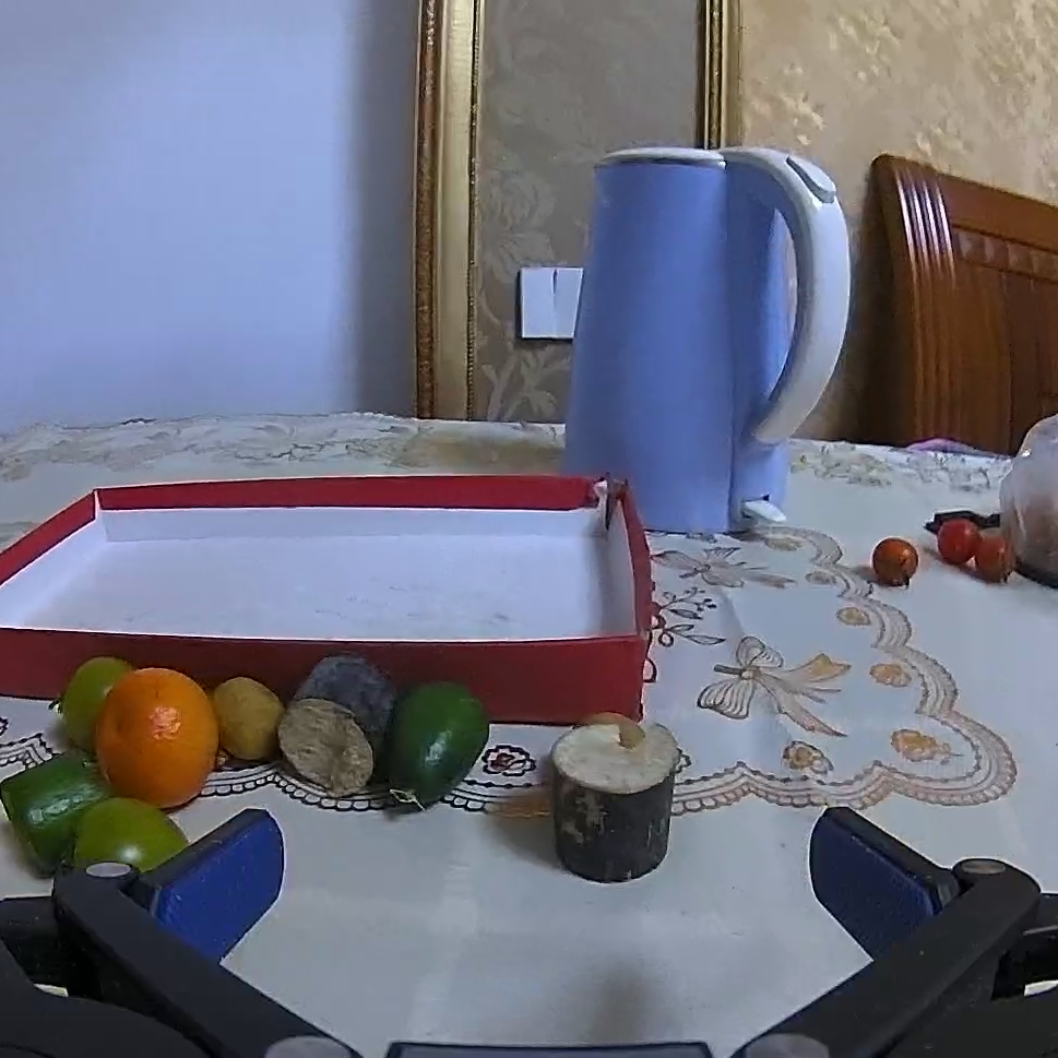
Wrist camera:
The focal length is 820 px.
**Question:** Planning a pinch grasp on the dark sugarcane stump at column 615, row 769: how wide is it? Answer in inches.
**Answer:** 1.3

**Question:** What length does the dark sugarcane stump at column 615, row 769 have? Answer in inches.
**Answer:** 1.8

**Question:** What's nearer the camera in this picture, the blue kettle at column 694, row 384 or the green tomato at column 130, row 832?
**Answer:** green tomato

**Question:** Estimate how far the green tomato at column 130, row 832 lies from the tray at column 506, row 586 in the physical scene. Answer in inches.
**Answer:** 9.3

